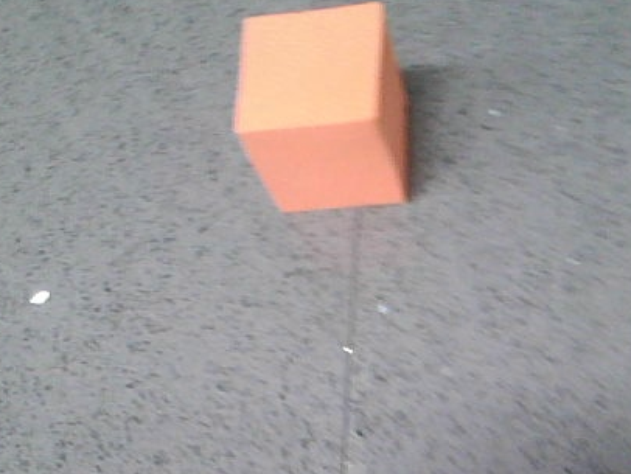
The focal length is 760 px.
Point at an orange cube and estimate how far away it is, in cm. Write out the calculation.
Pixel: (320, 115)
Opposite edges: (312, 11), (328, 207)
Size in the image = sqrt((328 - 312)^2 + (207 - 11)^2) = 197 px
True size ≈ 8.3 cm
Depth = focal length * true size / size in the image = 760 * 8.3 / 197 = 32.0 cm
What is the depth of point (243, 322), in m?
0.342
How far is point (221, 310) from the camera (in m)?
0.346
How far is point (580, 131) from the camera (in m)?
0.349
